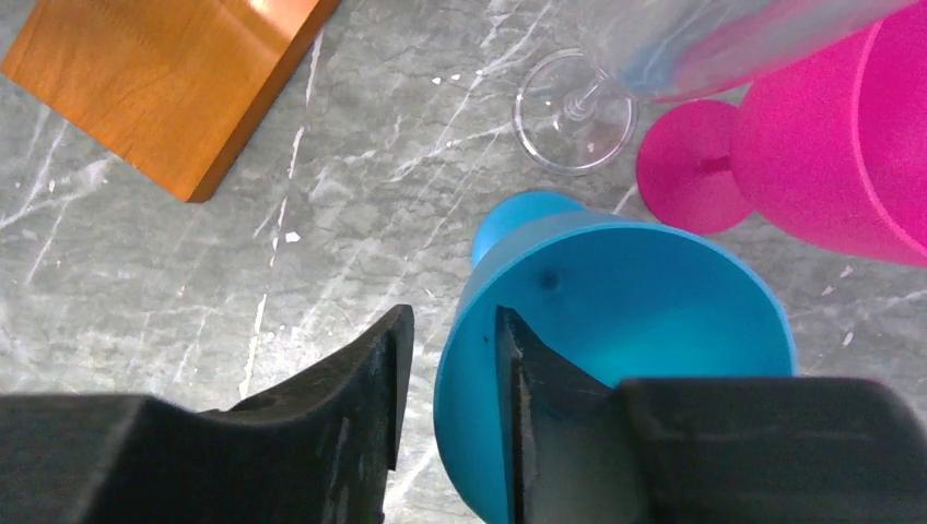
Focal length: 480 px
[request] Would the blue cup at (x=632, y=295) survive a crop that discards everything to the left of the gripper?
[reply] yes
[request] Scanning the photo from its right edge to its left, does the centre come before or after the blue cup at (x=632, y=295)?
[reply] after
